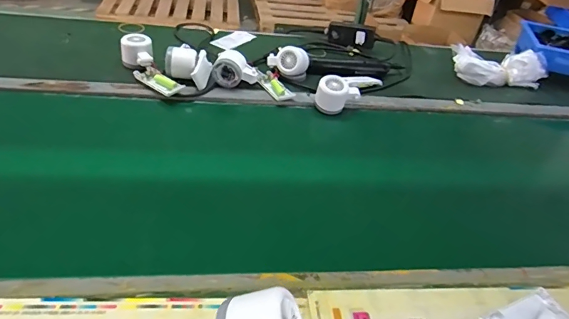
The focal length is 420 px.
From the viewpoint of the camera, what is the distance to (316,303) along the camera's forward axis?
46.1 centimetres

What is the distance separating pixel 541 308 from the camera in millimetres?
476

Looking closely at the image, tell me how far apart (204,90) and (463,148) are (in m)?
0.491

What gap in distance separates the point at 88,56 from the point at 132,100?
0.772 feet

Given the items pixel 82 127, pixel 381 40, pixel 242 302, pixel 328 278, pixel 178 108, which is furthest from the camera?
pixel 381 40

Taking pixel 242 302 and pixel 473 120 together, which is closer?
pixel 242 302

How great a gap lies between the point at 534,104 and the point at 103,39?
38.85 inches

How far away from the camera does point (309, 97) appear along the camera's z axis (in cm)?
85.0

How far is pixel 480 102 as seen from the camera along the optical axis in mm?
918

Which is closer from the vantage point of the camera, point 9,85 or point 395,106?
point 9,85

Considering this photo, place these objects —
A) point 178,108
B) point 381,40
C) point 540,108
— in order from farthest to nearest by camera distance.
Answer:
point 381,40, point 540,108, point 178,108

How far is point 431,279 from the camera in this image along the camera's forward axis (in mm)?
511

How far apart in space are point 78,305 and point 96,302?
17 mm

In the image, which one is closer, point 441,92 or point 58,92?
point 58,92

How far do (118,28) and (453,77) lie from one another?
2.648ft

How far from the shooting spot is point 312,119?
0.812m

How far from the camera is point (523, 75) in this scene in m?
0.990

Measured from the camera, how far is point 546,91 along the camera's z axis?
1006 millimetres

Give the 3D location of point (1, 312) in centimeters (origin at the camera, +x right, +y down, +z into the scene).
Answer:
(-27.8, 15.1, 41.5)

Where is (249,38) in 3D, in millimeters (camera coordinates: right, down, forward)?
(-88, -300, 1051)

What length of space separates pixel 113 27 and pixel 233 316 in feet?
2.894

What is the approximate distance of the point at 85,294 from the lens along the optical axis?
1.447 feet

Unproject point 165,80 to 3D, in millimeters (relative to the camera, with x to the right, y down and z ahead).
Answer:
(-219, -147, 782)
